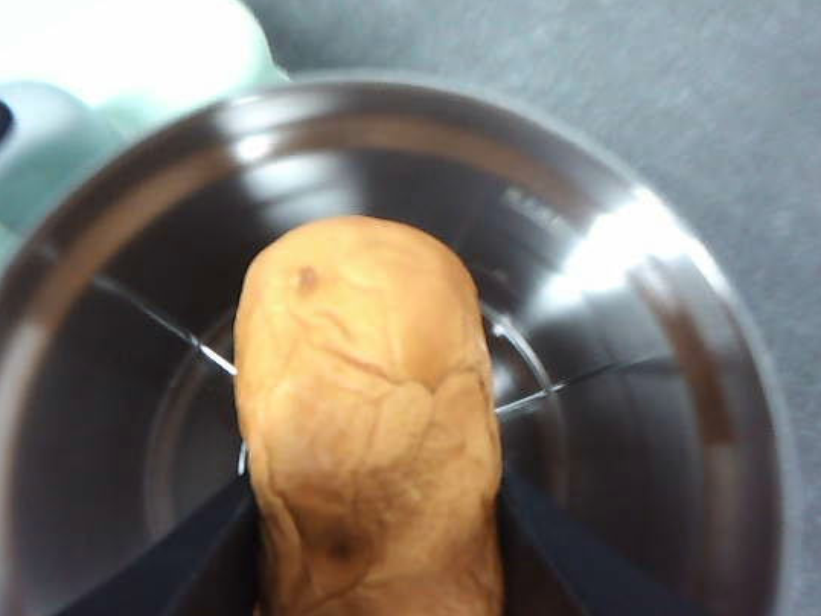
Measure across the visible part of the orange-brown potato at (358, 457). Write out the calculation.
Physical size ≈ 4.2 cm
Edge pixels: (247, 466), (502, 447)
Apparent size = sqrt((502 - 247)^2 + (466 - 447)^2) = 256 px
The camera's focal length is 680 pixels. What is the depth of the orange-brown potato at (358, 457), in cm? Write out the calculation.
Distance = focal length * physical size / apparent size = 680 * 4.2 / 256 = 11.2 cm
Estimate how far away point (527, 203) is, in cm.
14.9
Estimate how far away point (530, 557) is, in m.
0.094
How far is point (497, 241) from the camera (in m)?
0.159
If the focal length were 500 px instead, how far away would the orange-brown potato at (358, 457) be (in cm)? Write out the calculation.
Distance = focal length * physical size / apparent size = 500 * 4.2 / 256 = 8.2 cm
